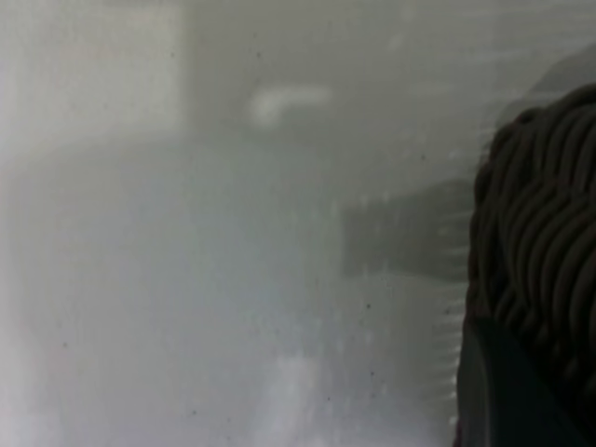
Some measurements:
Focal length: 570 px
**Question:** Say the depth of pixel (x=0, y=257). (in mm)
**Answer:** 142 mm

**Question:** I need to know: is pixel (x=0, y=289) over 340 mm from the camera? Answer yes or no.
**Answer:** no

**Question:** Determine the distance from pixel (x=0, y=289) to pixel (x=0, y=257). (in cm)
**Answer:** 0.8 cm

